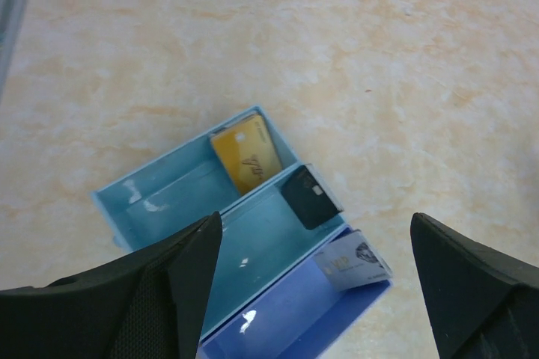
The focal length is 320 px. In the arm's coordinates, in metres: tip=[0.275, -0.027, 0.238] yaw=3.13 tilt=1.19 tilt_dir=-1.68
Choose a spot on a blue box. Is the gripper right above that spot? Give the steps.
Blue box: pixel (178, 188)
Spot straight below the gripper: (267, 256)
Error right in the picture ≈ -0.100 m
Error up in the picture ≈ 0.068 m
Picture right, in the arm's axes = (cos(yaw), sin(yaw)) = (cos(3.13), sin(3.13)) = (-1.000, 0.012)
Picture up, in the arm's axes = (-sin(yaw), cos(yaw)) = (-0.012, -1.000)
Move = error right × picture right + error up × picture up = -0.100 × (-1.000, 0.012) + 0.068 × (-0.012, -1.000) = (0.099, -0.069) m
Goal = tip + move = (0.275, -0.027) + (0.099, -0.069) = (0.374, -0.096) m
Length of the move = √(0.099² + (-0.069)²) = 0.121 m
Lined up (within 0.02 m)? 0.121 ≥ 0.02, so no
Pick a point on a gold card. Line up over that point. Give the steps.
Gold card: pixel (242, 143)
Spot straight below the gripper: (267, 256)
Error right in the picture ≈ -0.035 m
Error up in the picture ≈ 0.103 m
Picture right, in the arm's axes = (cos(yaw), sin(yaw)) = (cos(3.13), sin(3.13)) = (-1.000, 0.012)
Picture up, in the arm's axes = (-sin(yaw), cos(yaw)) = (-0.012, -1.000)
Move = error right × picture right + error up × picture up = -0.035 × (-1.000, 0.012) + 0.103 × (-0.012, -1.000) = (0.034, -0.103) m
Goal = tip + move = (0.275, -0.027) + (0.034, -0.103) = (0.309, -0.130) m
Length of the move = √(0.034² + (-0.103)²) = 0.108 m
Lined up before moving (within 0.02 m)? 0.108 ≥ 0.02, so no
